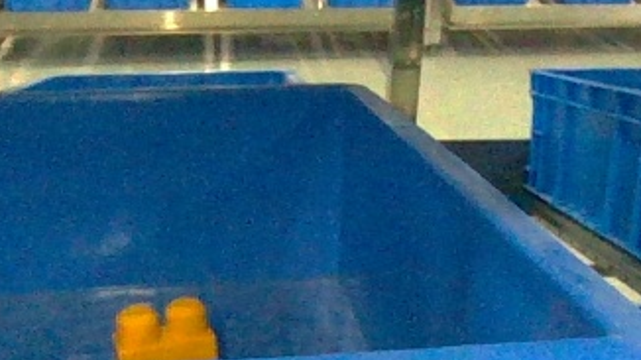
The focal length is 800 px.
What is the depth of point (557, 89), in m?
1.003
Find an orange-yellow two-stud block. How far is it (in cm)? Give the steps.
Location: (183, 339)
Edge pixels: (114, 335), (210, 328)
Size in pixels = √((210 - 114)² + (335 - 328)²) = 96 px
Real size ≈ 6.2 cm
Distance = focal length · real size / size in pixels = 800 · 6.2 / 96 = 51.7 cm
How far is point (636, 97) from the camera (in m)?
0.796
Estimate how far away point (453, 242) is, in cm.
38.3
